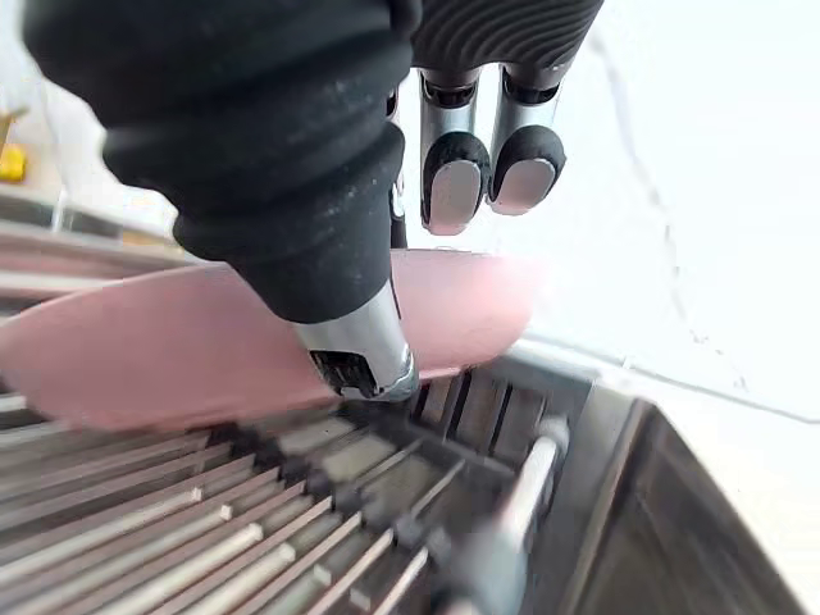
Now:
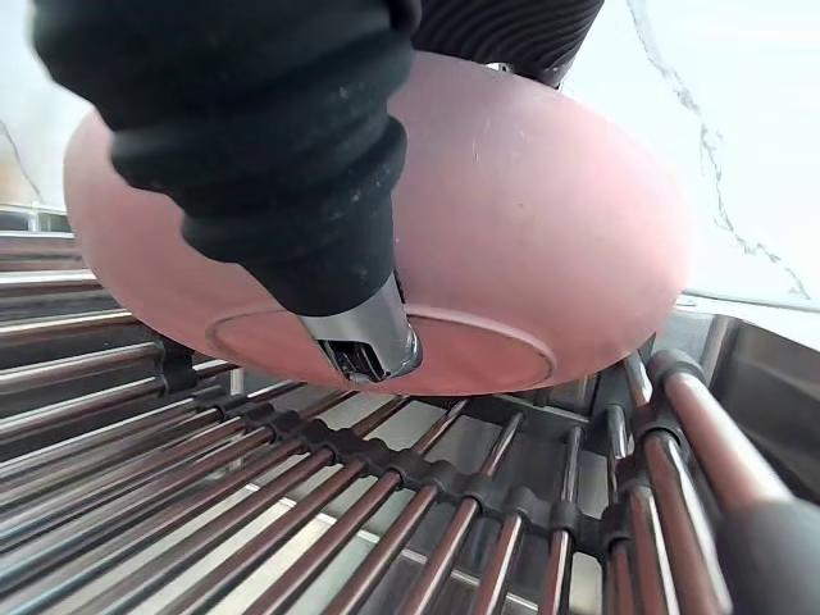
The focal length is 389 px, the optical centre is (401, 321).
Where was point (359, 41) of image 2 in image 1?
on the gripper
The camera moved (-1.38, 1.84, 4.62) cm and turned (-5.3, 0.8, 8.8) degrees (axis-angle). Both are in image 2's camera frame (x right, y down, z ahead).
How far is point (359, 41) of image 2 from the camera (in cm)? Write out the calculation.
In image 1: it moves with the camera, so can't triangulate
Depth ~ 4.3 cm
